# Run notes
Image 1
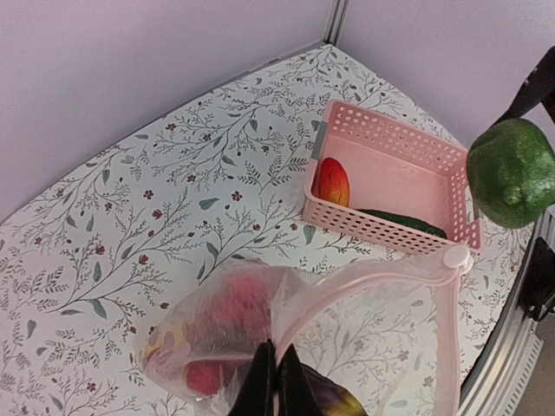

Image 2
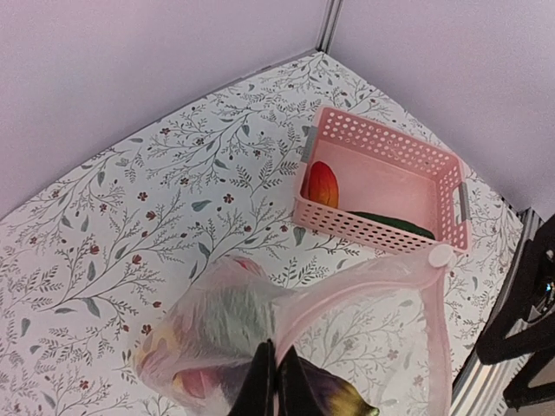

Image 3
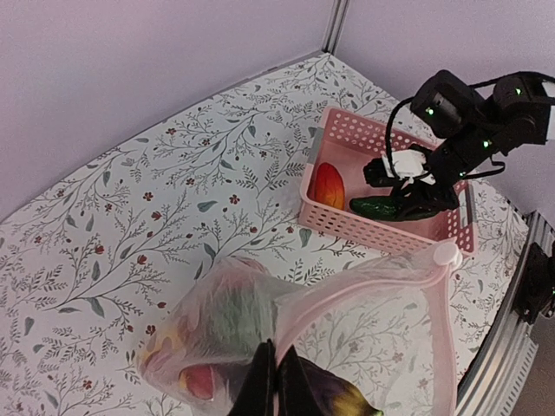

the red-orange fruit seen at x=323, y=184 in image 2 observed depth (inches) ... 17.6
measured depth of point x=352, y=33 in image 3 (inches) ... 27.6
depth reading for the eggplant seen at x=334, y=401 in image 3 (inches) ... 6.5
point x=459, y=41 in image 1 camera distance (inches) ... 19.7
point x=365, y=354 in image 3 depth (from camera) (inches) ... 14.3
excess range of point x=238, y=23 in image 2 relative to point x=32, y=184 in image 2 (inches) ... 4.6
